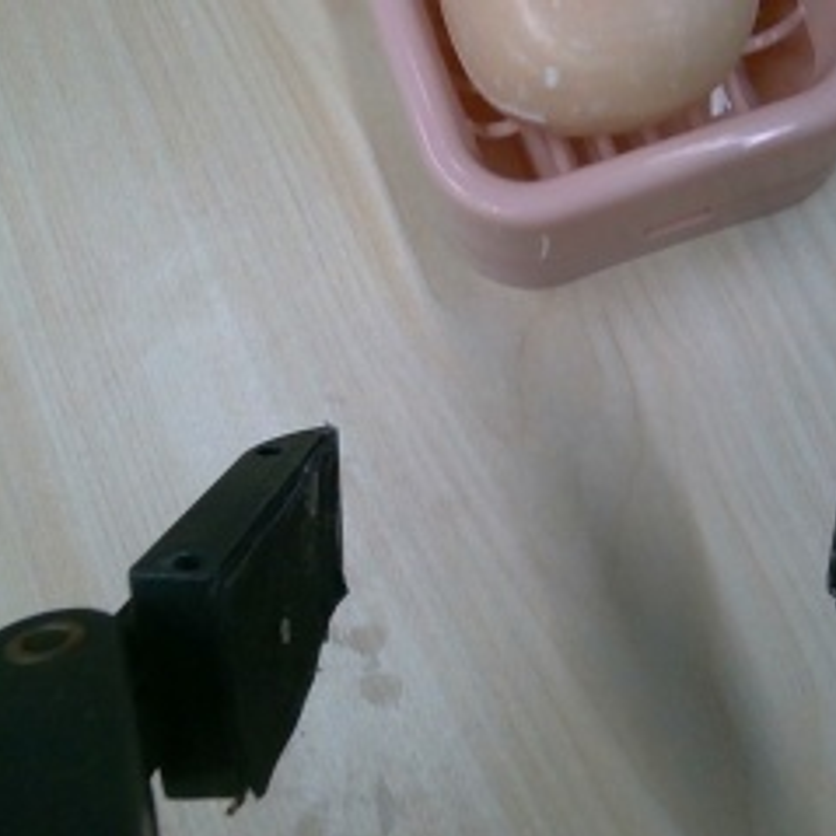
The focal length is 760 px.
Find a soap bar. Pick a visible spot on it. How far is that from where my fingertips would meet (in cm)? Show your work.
Where the fingertips would meet: at (573, 463), depth ≈ 11.2 cm
Soap bar: at (589, 64), depth ≈ 12.4 cm
Forward = object depth - fingertip depth = 12.4 - 11.2 = 1.2 cm
Right of the fingertips ≈ 0.4 cm
Down from the fingertips ≈ -6.5 cm
Total distance = √(forward² + right² + down²) = √(1.2² + 0.4² + (-6.5)²) = 6.6 cm
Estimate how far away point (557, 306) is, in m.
0.16
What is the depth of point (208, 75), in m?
0.17
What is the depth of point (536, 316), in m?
0.16
